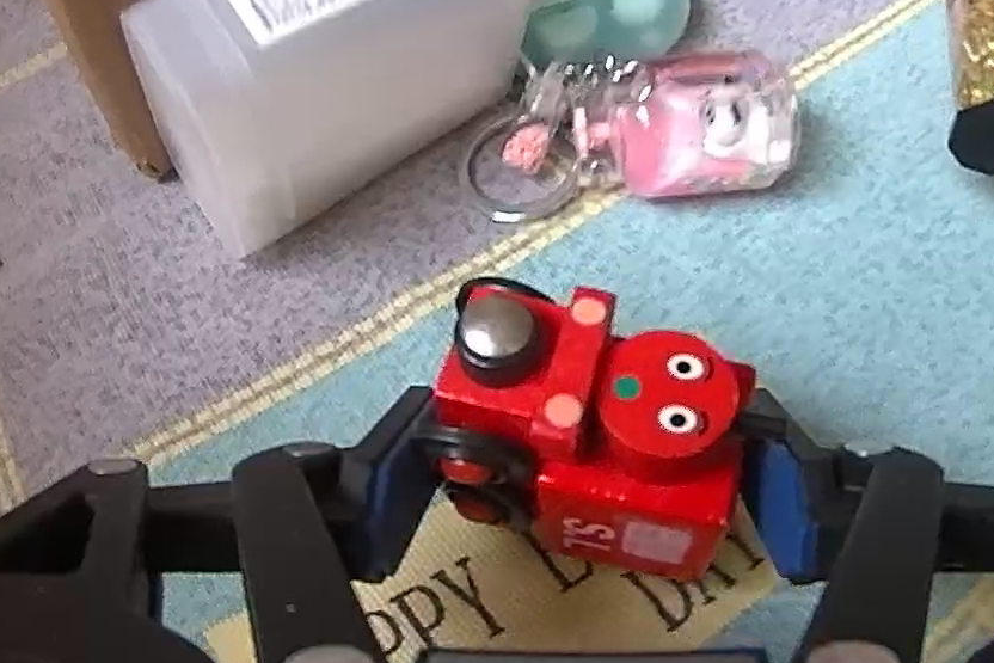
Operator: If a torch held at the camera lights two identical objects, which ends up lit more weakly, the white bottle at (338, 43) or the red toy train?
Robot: The white bottle
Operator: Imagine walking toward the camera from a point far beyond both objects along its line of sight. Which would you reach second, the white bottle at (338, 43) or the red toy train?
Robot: The red toy train
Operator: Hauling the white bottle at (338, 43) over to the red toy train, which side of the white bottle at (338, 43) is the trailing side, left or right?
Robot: Left
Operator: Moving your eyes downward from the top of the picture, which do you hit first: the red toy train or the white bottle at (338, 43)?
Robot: The white bottle
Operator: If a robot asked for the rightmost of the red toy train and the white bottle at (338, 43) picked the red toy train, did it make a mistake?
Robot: No
